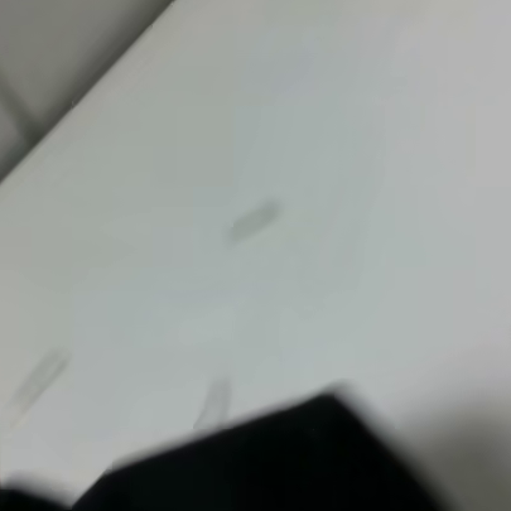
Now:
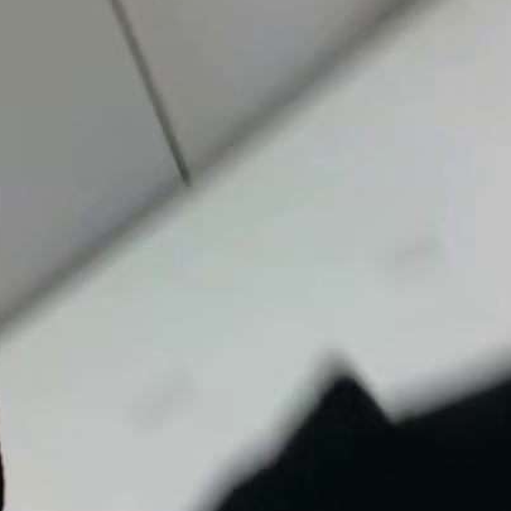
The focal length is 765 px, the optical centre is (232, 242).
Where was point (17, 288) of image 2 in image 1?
out of view
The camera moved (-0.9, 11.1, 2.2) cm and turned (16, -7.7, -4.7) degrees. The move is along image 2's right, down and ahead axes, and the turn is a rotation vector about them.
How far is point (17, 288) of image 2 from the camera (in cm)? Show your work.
Same point in image 1: out of view, so can't triangulate
Depth by eye ≈ 53.0 cm
